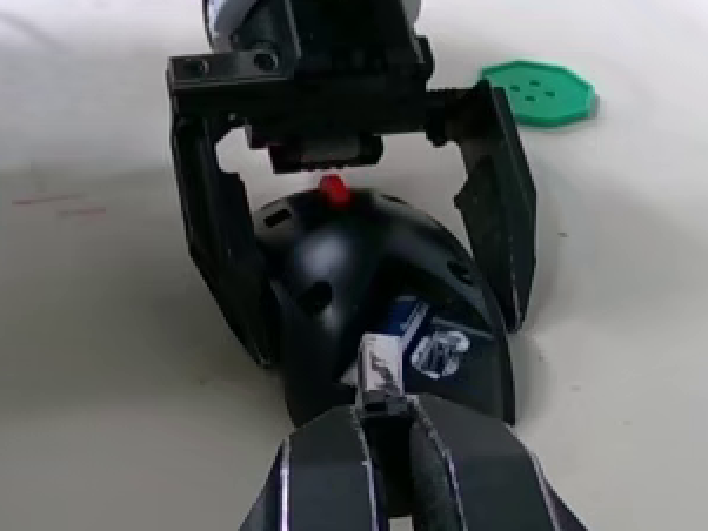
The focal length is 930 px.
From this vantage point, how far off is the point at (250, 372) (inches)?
9.9 inches
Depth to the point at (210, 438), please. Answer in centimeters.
23.1 centimeters
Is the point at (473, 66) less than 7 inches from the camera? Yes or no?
No
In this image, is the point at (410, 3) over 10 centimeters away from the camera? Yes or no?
Yes
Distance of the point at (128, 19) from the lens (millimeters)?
427 millimeters
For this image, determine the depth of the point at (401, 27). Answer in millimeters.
267 millimeters
